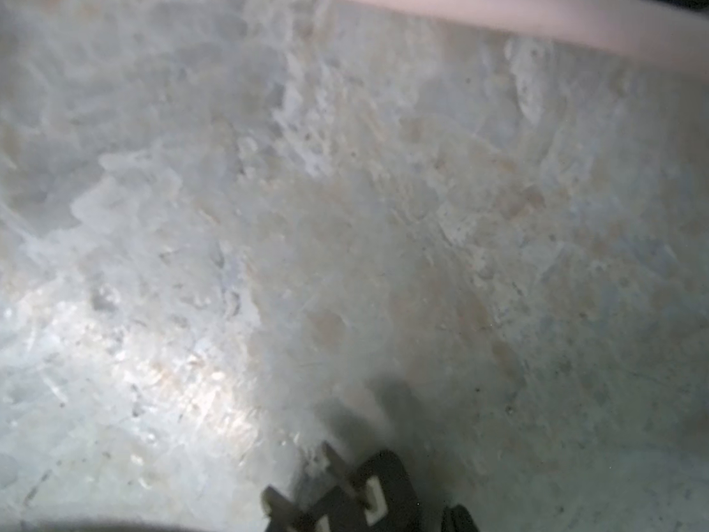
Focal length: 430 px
- depth from camera for pixel (370, 337)
(A) 31.5cm
(B) 16.8cm
(C) 8.9cm
(D) 59.3cm
- C
- Now find how far pixel (57, 391) is from pixel (656, 338).
(A) 12.7cm
(B) 25.9cm
(C) 107.5cm
(D) 52.8cm
- A
- Say the depth of pixel (364, 122).
(A) 5.6cm
(B) 8.1cm
- B
- Tell me the distance from the viewpoint to pixel (131, 95).
(A) 3.7cm
(B) 8.0cm
- B
- Give me the direct distance from pixel (52, 32) to pixel (370, 337).
(A) 4.5cm
(B) 7.7cm
- B
